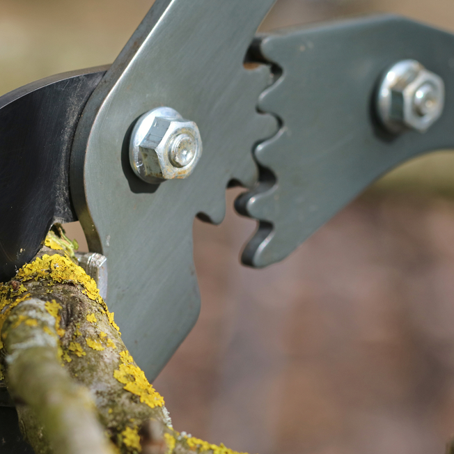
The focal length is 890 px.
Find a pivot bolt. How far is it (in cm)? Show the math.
Pixel: (164, 145)
Edges: (145, 180), (181, 116)
Apparent size = sqrt((181 - 145)^2 + (180 - 116)^2) = 73 px
Actual size ≈ 1.8 cm
Distance from the camera = focal length * actual size / apparent size = 890 * 1.8 / 73 = 21.9 cm
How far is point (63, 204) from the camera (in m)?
0.213
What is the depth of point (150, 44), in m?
0.219
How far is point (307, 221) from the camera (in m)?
0.281
